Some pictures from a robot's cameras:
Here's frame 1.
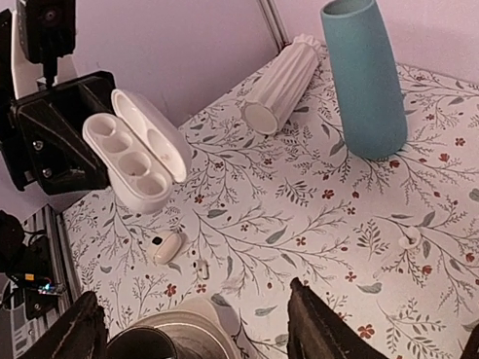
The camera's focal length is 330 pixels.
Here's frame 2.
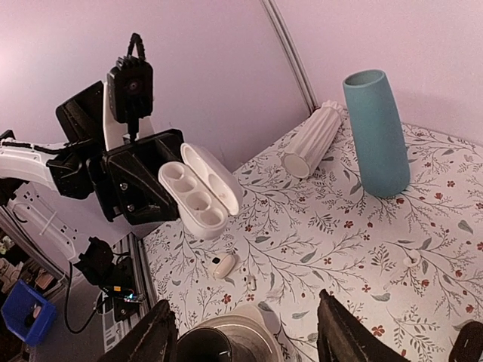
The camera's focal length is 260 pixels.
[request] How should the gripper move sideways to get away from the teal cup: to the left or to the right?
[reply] left
